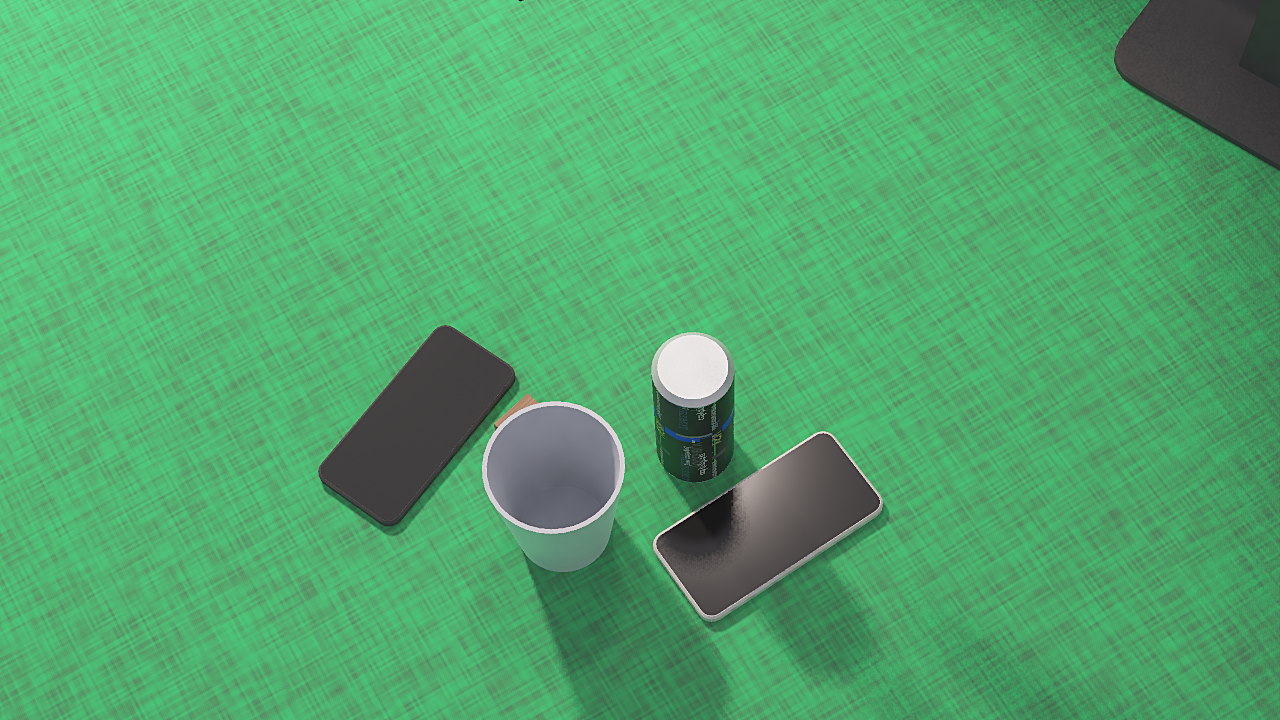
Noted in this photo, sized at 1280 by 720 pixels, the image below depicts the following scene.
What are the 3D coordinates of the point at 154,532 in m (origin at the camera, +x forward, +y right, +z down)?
(1.602, -0.331, 0.118)

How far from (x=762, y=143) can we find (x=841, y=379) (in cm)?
19.7

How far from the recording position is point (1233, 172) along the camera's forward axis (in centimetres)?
169.3

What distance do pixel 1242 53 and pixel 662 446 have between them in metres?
0.534

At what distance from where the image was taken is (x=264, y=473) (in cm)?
161.8

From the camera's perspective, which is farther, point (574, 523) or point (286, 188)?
point (286, 188)

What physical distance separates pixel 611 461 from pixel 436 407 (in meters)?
0.161

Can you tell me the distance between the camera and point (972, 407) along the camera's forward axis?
1.621 meters

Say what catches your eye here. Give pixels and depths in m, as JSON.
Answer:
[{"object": "cup", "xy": [556, 482], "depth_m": 1.597}]

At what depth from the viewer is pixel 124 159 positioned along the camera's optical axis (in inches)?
68.04

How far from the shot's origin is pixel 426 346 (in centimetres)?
164.6

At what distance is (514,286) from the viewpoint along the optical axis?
1.673m

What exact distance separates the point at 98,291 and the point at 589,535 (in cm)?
42.8

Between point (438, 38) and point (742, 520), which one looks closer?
point (742, 520)

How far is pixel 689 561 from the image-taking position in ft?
5.156

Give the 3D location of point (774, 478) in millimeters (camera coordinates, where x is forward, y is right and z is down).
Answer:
(1595, 91, 80)

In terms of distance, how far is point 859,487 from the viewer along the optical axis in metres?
1.590

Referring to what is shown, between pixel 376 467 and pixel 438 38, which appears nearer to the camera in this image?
pixel 376 467
